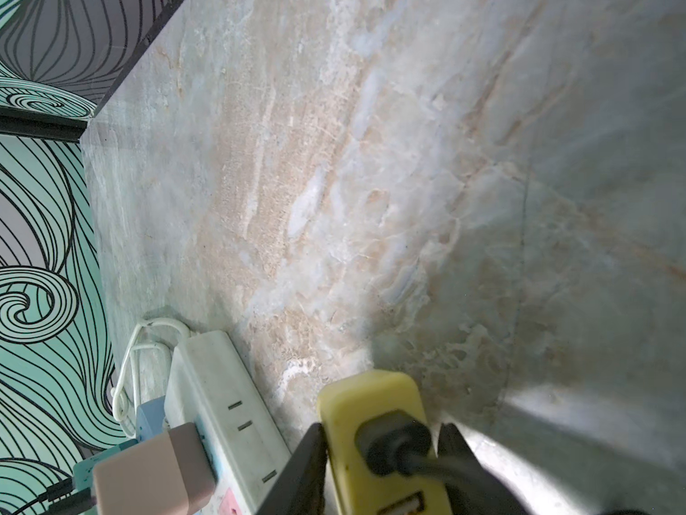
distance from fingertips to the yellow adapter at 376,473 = 2.2 centimeters.
